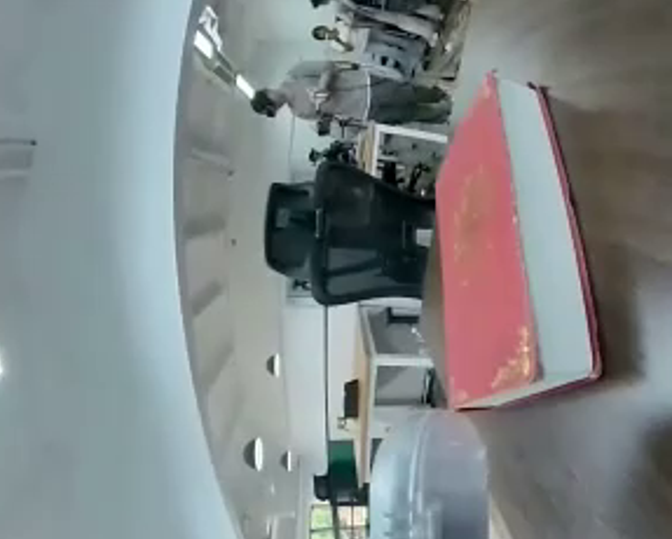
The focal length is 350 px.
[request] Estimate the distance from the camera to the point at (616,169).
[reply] 0.6 feet
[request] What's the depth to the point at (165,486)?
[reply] 10.7 feet
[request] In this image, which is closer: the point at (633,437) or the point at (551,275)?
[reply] the point at (633,437)
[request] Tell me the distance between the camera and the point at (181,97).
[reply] 8.7 feet
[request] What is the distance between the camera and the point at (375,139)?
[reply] 8.6 feet
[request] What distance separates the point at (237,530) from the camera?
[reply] 11.4 feet
